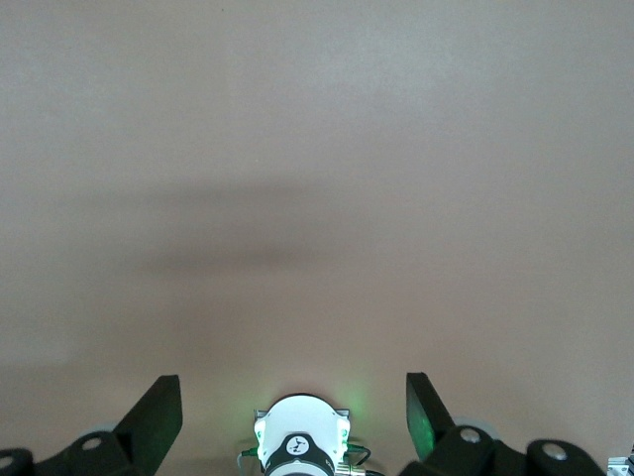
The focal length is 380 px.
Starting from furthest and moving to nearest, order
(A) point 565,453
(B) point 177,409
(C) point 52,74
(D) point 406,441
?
(D) point 406,441 > (C) point 52,74 > (B) point 177,409 > (A) point 565,453

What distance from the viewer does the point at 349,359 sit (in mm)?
730

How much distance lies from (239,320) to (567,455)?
25.80 inches

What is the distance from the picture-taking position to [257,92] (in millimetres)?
581

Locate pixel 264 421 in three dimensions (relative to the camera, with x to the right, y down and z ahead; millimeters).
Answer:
(-105, 350, 733)

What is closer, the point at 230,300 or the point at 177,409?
the point at 177,409

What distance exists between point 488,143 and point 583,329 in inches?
15.85

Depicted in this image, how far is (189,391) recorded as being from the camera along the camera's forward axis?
29.82 inches

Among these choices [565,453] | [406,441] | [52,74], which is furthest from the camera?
[406,441]

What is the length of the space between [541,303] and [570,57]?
408 millimetres

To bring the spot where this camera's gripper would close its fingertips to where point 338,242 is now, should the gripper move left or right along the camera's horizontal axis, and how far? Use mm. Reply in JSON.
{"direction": "right", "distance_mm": 43}

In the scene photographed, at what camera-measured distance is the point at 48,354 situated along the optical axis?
73.0 cm

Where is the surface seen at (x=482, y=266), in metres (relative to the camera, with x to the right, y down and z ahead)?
(0.286, 0.047, 0.668)

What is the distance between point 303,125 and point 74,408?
72.4cm

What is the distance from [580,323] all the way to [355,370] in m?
0.425

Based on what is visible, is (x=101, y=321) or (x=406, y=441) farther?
(x=406, y=441)

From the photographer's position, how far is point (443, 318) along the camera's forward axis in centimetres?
70.1

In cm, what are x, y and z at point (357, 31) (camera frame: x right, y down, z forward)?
(5.5, -30.2, 55.3)

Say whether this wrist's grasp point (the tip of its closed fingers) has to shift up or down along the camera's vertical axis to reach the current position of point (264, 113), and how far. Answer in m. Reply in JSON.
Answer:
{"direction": "up", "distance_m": 0.254}

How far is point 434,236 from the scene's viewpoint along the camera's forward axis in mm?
652

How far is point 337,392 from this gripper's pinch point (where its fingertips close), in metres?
0.639

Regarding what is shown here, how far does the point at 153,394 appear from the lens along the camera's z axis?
5.10 inches

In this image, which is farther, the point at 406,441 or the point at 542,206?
the point at 406,441

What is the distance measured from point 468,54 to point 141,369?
794 millimetres

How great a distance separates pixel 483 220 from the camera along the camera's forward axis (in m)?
0.642

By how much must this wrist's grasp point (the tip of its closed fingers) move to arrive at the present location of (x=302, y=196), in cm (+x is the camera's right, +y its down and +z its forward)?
(-1.7, -13.0, 46.8)

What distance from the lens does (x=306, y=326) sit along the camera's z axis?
708mm
